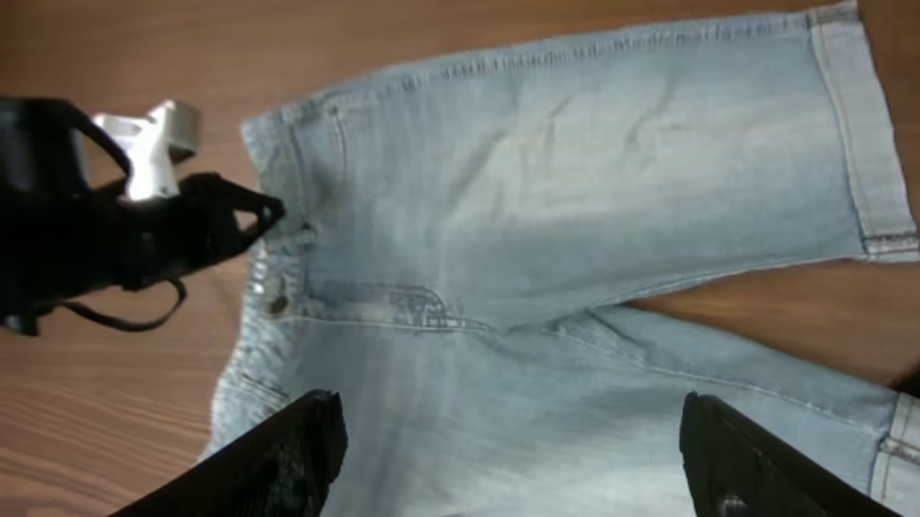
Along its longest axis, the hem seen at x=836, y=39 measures twenty centimetres.
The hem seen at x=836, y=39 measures four centimetres across.
